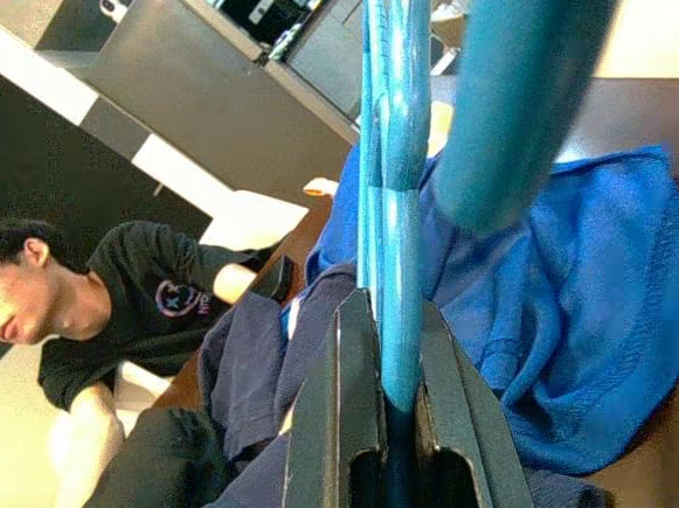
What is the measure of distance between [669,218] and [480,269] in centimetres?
7.2

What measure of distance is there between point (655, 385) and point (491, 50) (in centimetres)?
13.5

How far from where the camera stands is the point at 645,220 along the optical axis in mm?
175

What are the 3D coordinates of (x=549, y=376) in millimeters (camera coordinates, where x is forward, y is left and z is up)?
(167, -74, -43)

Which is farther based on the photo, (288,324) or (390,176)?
(288,324)

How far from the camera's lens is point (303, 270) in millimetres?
532

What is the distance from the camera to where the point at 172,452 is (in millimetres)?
241

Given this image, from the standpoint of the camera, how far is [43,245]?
0.833 meters

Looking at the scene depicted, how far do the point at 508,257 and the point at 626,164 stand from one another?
0.061 m

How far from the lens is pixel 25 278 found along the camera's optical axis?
0.798 meters

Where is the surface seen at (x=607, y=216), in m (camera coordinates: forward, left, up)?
(0.185, -0.105, 0.015)

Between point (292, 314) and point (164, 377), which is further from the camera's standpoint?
point (164, 377)

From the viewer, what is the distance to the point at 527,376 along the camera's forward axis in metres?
0.160

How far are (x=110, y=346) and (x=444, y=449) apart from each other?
946 millimetres

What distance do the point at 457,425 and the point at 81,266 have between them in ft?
3.116

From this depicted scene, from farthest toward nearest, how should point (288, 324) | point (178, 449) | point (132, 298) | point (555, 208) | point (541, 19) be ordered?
point (132, 298) → point (288, 324) → point (178, 449) → point (555, 208) → point (541, 19)

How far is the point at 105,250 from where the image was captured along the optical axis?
880 mm

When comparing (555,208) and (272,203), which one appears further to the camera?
(272,203)

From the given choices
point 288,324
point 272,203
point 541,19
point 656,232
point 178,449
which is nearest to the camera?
point 541,19

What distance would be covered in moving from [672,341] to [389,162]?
0.449ft

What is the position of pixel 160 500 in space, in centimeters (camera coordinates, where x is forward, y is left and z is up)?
(21.0, 7.9, -10.8)

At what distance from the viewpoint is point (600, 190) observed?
0.193m

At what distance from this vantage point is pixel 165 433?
25.6 cm
